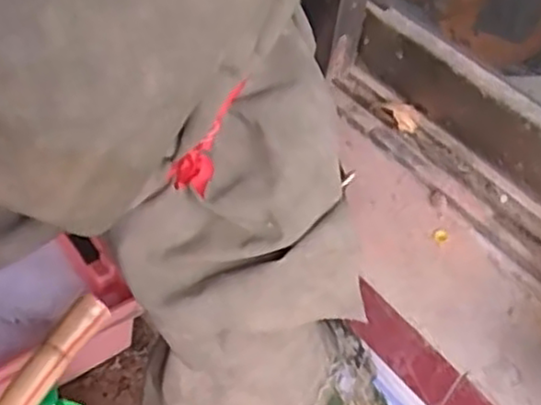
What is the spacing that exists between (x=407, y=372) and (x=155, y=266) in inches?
8.68

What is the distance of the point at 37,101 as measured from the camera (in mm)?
249

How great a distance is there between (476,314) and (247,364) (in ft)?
0.632

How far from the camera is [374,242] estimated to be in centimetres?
60.3

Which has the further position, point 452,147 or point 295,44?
point 452,147

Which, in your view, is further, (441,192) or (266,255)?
(441,192)

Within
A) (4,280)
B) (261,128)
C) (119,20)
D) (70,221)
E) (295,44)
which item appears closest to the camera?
(119,20)

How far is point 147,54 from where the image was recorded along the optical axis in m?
0.288

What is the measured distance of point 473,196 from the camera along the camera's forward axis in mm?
610

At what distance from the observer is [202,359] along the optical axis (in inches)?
22.33

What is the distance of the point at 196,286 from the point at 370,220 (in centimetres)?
17.0

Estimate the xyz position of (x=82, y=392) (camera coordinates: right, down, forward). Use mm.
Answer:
(-369, 373, 1354)

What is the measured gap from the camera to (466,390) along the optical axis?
1.758ft

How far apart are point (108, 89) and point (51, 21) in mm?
40

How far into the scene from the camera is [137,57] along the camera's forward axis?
285 millimetres

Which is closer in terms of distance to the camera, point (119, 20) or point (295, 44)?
point (119, 20)

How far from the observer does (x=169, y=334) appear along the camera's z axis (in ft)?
1.791

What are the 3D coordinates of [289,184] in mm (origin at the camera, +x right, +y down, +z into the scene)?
(12, -13, 509)

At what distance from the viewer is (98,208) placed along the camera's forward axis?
34.6 centimetres

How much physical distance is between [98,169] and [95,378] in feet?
3.759

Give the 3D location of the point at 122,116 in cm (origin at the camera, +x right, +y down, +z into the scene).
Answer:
(-6.3, -3.7, 30.0)

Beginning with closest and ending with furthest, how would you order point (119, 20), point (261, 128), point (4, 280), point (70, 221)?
point (119, 20) → point (70, 221) → point (261, 128) → point (4, 280)

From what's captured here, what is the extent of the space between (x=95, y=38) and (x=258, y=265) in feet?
0.937
